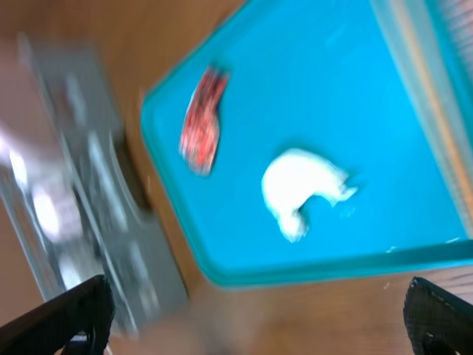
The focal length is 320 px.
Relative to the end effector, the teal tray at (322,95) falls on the right.
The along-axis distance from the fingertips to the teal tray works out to 25.3 centimeters.
